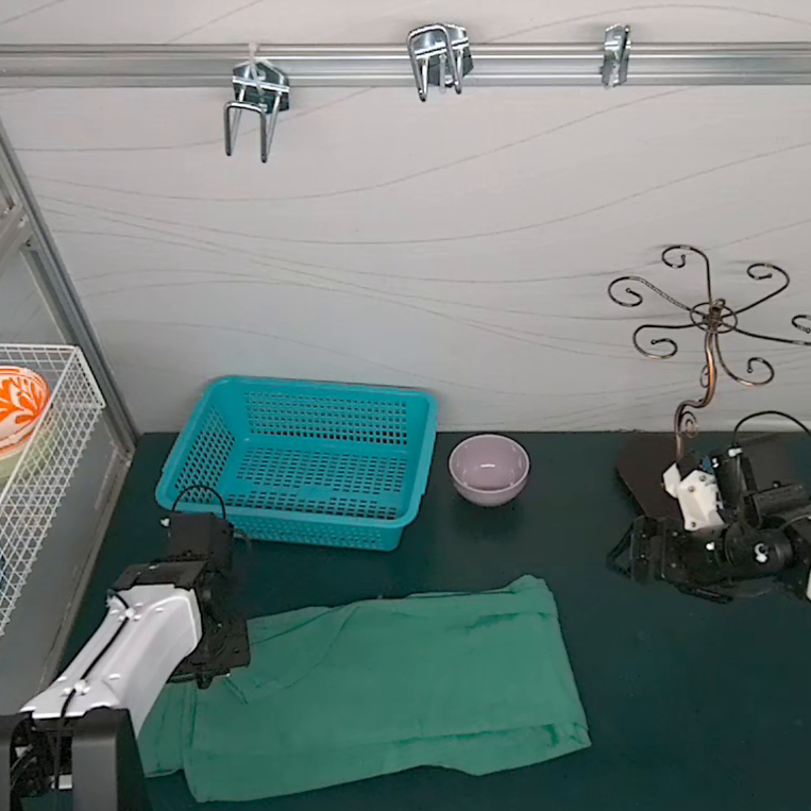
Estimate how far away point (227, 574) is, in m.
0.750
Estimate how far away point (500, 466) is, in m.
1.145
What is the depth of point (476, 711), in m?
0.909
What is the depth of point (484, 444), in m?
1.136
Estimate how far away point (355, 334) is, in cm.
111.7
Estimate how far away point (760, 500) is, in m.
0.669
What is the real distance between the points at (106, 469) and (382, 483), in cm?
43.7
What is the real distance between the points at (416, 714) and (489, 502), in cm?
34.4
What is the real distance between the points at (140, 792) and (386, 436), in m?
0.779
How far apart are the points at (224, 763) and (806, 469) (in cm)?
67.7
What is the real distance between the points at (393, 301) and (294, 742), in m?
0.606
